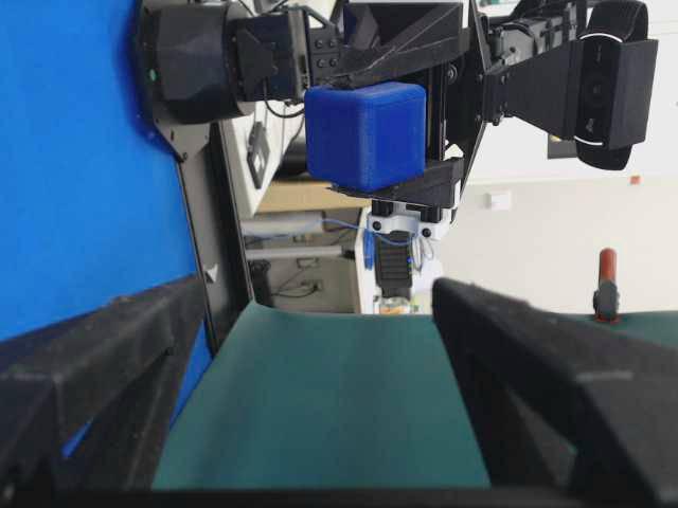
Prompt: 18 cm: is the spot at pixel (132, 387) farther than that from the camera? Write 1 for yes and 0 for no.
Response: 0

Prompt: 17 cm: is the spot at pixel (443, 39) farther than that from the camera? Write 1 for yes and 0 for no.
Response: 1

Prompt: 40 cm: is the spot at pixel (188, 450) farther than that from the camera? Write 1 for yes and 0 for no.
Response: 1

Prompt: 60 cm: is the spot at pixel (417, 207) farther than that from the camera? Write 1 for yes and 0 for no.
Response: 0

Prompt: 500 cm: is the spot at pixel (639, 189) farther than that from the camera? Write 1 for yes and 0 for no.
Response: 0

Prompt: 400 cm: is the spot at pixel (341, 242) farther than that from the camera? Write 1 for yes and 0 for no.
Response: 0

